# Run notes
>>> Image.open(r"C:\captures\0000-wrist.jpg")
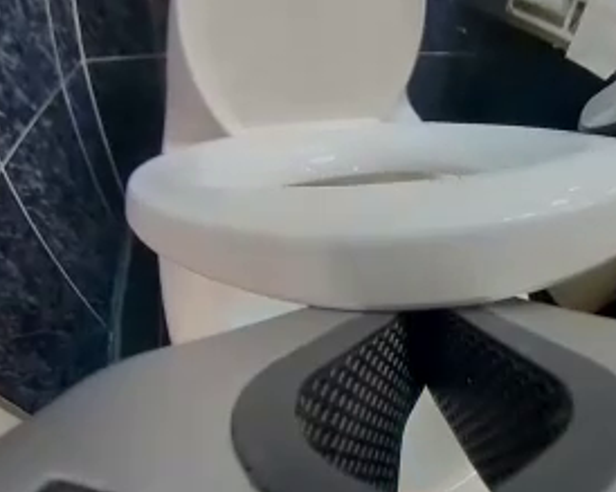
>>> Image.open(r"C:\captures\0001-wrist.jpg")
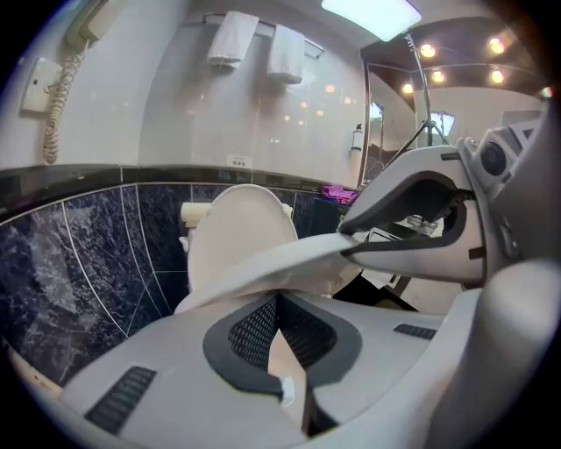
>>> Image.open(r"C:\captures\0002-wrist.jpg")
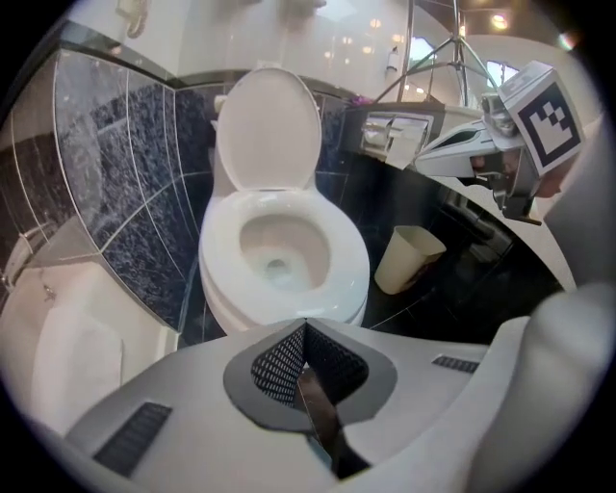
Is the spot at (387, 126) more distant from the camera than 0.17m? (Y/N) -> Y.
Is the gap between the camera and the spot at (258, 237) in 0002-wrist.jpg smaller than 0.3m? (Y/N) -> N.
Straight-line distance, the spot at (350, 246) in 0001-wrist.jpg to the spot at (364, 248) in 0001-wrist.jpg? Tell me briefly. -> I'd say 0.011m.
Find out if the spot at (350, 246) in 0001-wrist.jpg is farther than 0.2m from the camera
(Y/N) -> N.
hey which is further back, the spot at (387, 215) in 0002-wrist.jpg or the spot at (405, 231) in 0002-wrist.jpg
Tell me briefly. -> My answer is the spot at (387, 215) in 0002-wrist.jpg.
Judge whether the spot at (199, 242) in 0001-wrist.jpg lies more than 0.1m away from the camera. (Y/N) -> Y.
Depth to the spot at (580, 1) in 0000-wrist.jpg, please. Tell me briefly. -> About 0.301m from the camera.
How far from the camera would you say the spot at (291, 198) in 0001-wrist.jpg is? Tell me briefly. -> Depth: 0.637m.
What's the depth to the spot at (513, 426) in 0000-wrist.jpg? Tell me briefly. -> Approximately 0.077m.
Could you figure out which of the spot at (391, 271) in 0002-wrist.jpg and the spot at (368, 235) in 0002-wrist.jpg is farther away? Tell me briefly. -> The spot at (368, 235) in 0002-wrist.jpg, by depth.
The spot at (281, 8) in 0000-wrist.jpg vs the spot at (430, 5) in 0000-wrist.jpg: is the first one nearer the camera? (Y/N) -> Y.
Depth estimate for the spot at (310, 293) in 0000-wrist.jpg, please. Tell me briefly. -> Its depth is about 0.101m.
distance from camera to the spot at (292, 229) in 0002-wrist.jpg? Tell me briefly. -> Estimated at 0.488m.
